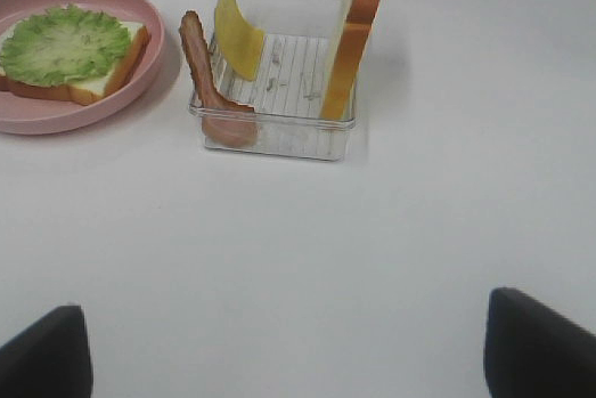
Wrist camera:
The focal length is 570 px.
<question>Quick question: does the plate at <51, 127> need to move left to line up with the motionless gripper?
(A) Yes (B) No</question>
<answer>B</answer>
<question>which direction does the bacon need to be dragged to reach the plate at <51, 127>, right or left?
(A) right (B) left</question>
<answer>B</answer>
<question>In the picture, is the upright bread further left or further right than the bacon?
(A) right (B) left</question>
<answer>A</answer>
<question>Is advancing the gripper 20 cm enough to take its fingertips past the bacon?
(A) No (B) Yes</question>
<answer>A</answer>
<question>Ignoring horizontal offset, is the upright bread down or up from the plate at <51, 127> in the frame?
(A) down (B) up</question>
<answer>B</answer>
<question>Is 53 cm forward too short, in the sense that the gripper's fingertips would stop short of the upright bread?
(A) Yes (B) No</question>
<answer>B</answer>
